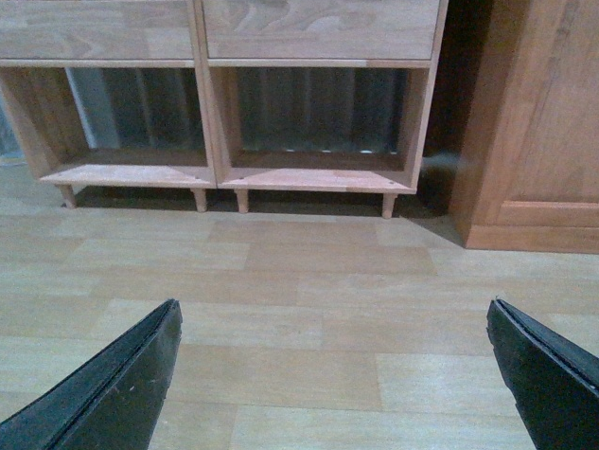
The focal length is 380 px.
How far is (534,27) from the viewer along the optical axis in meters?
0.76

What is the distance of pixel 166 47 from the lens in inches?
36.23

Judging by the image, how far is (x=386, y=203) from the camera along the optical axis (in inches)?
45.49

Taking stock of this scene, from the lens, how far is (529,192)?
36.78 inches

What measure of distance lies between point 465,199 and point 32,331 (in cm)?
108.8

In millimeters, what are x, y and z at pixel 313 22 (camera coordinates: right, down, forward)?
(33, -467, 868)

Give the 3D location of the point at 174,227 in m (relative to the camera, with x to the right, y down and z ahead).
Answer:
(-0.374, 0.009, 1.130)

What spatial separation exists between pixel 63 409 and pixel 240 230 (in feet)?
3.49

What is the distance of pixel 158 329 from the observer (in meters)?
0.09

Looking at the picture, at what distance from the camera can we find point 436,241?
1.06m

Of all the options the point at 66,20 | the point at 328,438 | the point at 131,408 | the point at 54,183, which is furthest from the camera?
the point at 54,183

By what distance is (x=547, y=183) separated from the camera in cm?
91.7

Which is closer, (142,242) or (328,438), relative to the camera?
(328,438)

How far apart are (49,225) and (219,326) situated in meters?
0.72

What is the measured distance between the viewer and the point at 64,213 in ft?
3.96

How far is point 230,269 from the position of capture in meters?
0.97

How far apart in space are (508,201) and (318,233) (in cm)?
50.7

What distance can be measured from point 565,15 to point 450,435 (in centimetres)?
82.6

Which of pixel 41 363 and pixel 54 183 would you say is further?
pixel 54 183

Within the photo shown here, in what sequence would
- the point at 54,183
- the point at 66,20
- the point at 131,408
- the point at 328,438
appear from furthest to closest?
the point at 54,183, the point at 66,20, the point at 328,438, the point at 131,408

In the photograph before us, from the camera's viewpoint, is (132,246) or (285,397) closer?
(285,397)

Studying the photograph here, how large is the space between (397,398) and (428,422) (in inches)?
2.36

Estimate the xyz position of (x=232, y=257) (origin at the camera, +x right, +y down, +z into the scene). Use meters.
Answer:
(-0.180, 0.087, 1.013)
